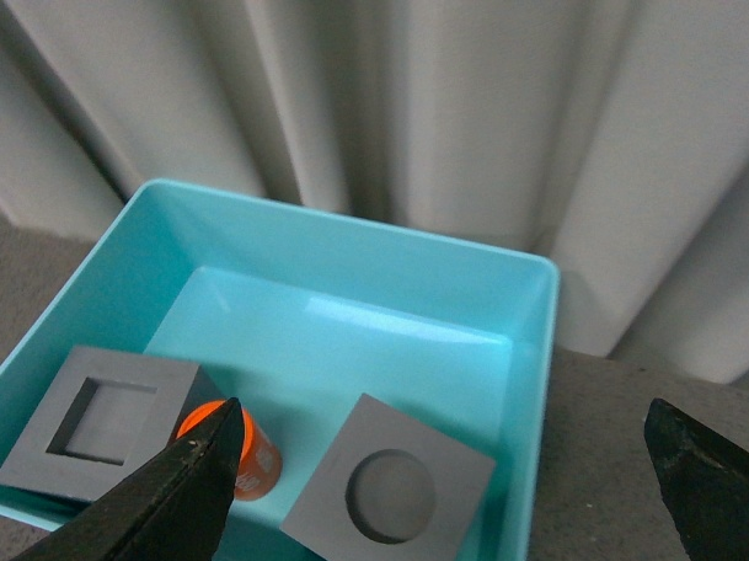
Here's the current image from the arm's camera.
Once the picture is given a quarter turn to the right, is the square-recess cube near x=111, y=411 positioned lower or higher than the orange cylinder near x=261, y=458? Format: JSON -> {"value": "higher"}
After swapping the orange cylinder near x=261, y=458 with the square-recess cube near x=111, y=411, is the orange cylinder near x=261, y=458 on the right or left side of the square-recess cube near x=111, y=411, as seen by the camera? Format: JSON -> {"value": "left"}
